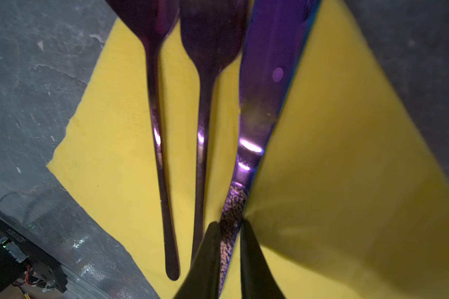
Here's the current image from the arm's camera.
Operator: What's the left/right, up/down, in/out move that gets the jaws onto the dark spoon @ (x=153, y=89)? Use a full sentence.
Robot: The displacement from the fingertips to the dark spoon @ (x=153, y=89) in the end-effector frame is 3.3 centimeters to the left, 6.7 centimeters up and 1.8 centimeters forward.
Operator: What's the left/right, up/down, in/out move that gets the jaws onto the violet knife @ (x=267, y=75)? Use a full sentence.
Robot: The displacement from the fingertips to the violet knife @ (x=267, y=75) in the end-effector frame is 1.4 centimeters to the right, 7.6 centimeters up and 0.1 centimeters forward.
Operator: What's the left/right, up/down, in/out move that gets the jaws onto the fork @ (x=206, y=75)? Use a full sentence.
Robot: The displacement from the fingertips to the fork @ (x=206, y=75) in the end-effector frame is 0.8 centimeters to the left, 7.4 centimeters up and 1.0 centimeters forward.
